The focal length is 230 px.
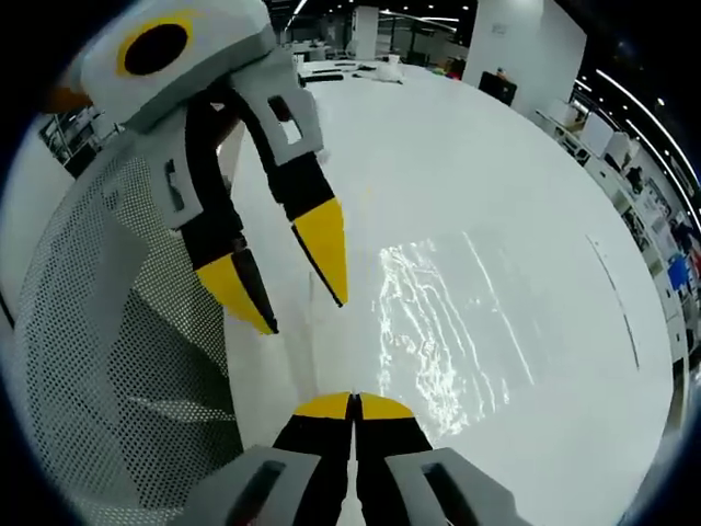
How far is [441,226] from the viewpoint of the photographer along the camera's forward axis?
0.760 feet

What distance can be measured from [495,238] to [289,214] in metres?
0.239

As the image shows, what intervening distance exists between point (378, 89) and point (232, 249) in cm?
68.7

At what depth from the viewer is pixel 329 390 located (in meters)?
0.151

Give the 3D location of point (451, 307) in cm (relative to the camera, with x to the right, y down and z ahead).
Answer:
(8.7, 2.5, 18.6)

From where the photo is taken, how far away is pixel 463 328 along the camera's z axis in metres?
0.177

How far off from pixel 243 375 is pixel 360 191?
0.221 m

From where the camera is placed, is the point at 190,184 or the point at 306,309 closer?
the point at 190,184

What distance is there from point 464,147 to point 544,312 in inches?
12.50

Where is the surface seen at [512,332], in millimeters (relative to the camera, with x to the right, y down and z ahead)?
(151, 51, 175)

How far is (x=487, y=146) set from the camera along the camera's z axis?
36.0 centimetres

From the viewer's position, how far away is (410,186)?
0.261 metres

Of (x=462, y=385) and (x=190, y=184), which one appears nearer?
(x=190, y=184)

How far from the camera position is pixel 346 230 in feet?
0.727

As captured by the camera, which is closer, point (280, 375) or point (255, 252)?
point (280, 375)

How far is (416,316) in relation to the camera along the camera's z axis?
0.182 metres

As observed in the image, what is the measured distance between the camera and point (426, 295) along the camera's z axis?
0.628 feet

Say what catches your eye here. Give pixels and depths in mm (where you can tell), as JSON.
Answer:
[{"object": "clear resealable bag", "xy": [455, 323]}, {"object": "white table", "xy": [471, 143], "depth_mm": 353}]
